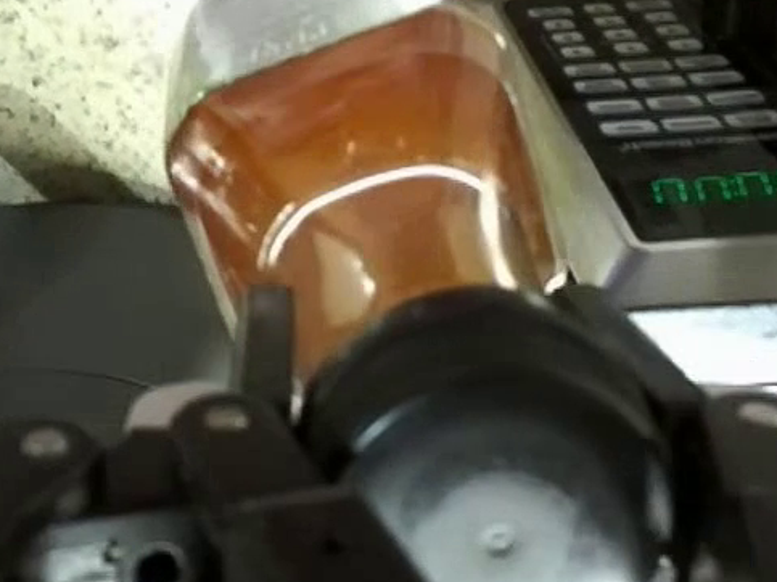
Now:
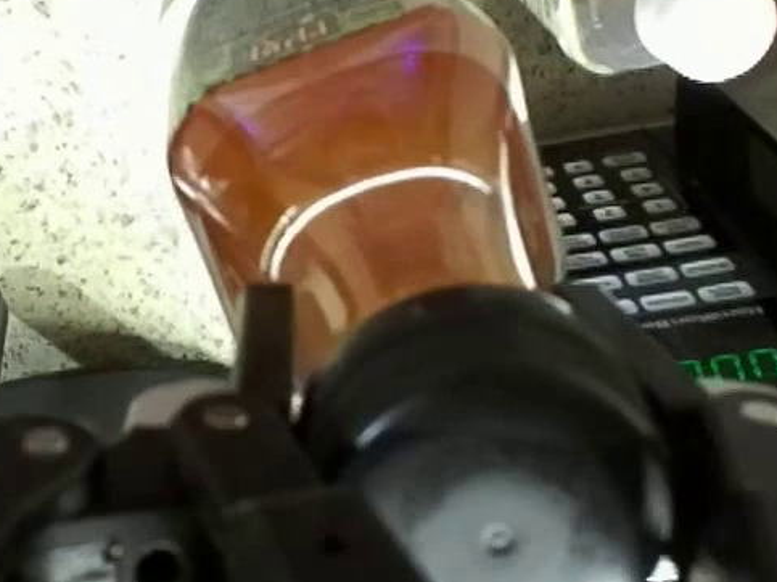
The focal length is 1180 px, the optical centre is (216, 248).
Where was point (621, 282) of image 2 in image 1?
[642, 105]
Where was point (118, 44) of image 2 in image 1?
out of view
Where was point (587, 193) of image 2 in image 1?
[609, 31]
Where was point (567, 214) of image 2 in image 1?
[585, 48]
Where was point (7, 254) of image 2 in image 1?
out of view
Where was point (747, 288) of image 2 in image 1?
out of view
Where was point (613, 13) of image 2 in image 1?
out of view
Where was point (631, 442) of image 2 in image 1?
on the gripper
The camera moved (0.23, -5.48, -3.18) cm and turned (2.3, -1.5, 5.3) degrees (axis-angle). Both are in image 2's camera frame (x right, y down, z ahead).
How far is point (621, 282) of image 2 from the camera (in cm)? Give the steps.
In image 1: (642, 105)
Lens distortion: small
Corrected for the turn = (642, 105) rotated by (-2.3, 1.5, -5.3) degrees = (662, 111)
Disparity in y = 111 - 282 = -171 px
Pixels from centre = 111 - 248 = -137 px
Depth = (focal length * move down - pixels from centre * move ahead) / disparity = (1180 * (-5.48) - (-137) * (-3.18)) / (-171) = (-6466.4 - 435.66) / (-171) = -6902.06 / (-171) = 40.4 cm
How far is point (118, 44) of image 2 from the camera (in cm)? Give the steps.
In image 1: out of view, so can't triangulate
Estimated depth ≈ 54.7 cm
